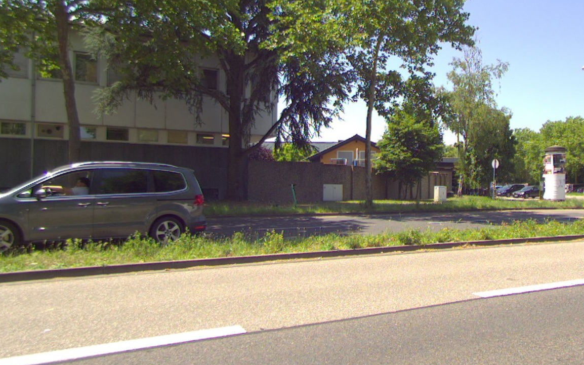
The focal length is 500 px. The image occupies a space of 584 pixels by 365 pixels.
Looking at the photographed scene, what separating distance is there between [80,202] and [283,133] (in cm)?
1604

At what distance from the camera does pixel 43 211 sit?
9666mm

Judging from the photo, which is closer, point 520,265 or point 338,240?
point 520,265

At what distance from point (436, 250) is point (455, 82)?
37568 millimetres

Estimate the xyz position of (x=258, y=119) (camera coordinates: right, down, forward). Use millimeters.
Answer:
(-1867, -3523, 29080)

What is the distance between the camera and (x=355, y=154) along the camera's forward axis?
62815 mm

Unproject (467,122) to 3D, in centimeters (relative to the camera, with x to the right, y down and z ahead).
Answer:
(1440, -473, 3965)

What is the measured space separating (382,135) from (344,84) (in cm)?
1519

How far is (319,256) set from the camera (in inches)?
350

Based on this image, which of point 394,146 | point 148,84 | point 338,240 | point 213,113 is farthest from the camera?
point 394,146

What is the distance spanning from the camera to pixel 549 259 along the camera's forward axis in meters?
8.41

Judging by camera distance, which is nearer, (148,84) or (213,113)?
(148,84)

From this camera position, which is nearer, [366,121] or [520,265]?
[520,265]

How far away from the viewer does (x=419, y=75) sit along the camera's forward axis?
66.7 ft

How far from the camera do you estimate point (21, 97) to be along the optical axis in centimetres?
2441

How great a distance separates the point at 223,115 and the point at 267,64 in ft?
23.0

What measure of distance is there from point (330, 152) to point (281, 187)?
35687mm

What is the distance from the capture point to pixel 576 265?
310 inches

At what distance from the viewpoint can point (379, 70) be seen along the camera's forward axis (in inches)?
766

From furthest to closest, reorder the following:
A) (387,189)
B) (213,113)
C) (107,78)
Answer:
1. (387,189)
2. (213,113)
3. (107,78)

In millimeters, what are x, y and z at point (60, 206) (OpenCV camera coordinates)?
(-4288, 421, 9806)

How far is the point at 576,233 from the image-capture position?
12111 mm

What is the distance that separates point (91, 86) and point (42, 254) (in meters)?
19.3
